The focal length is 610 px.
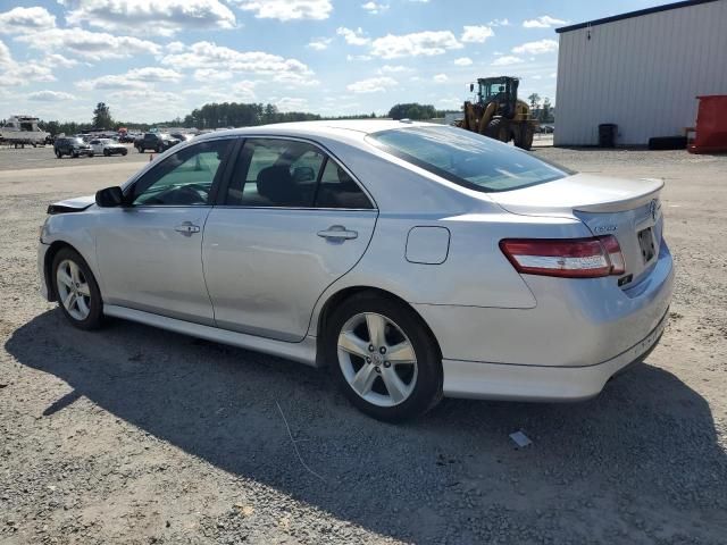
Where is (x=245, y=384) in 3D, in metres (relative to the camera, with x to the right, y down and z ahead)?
(-0.77, 0.73, 3.98)

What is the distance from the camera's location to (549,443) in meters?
3.17

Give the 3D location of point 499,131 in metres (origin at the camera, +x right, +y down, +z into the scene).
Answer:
(6.71, -6.99, 30.22)

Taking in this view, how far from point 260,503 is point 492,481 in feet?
3.52

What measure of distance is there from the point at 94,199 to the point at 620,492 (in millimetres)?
4238

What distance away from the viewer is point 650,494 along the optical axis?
2707 millimetres

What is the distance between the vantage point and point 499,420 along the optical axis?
3424mm

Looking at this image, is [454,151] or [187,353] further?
[187,353]

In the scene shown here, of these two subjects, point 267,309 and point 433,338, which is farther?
point 267,309

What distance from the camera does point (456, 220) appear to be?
2953mm

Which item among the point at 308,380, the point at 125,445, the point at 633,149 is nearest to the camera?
the point at 125,445

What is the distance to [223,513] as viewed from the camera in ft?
8.88

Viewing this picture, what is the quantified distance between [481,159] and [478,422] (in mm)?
1529

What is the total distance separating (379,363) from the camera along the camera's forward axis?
3.32 metres

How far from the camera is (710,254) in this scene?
674 cm

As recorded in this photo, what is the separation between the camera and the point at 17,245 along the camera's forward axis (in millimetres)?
8805

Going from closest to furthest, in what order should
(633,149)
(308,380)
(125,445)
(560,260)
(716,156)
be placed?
(560,260) → (125,445) → (308,380) → (716,156) → (633,149)

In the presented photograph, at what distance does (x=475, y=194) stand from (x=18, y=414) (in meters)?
2.97

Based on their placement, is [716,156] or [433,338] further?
[716,156]

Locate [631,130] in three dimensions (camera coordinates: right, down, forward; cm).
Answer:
(1423, -758, 3253)

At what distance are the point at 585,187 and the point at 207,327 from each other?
8.27 ft

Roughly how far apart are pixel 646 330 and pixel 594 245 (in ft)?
2.09

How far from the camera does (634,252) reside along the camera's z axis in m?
2.99
